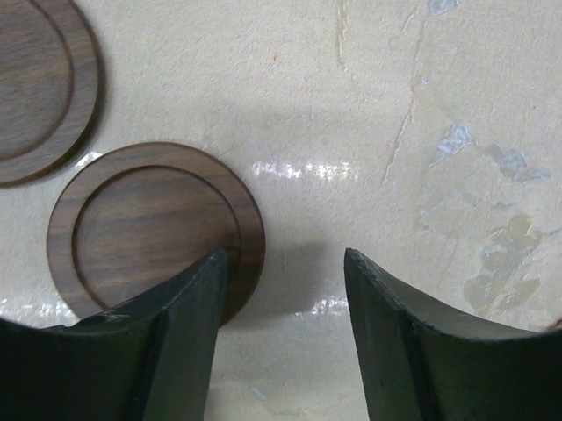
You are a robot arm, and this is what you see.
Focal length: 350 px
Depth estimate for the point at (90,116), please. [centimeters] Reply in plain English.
In camera coordinates, the point at (90,116) has a depth of 13.7 centimeters.
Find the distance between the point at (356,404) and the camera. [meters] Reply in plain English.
Along the camera's viewing axis, the point at (356,404) is 0.181 meters out.
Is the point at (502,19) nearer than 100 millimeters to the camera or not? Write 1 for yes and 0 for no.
0
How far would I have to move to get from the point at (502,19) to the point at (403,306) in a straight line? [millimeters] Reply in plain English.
Straight-line distance, the point at (502,19) to the point at (403,306): 174 millimeters.
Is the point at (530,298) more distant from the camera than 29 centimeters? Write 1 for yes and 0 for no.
0
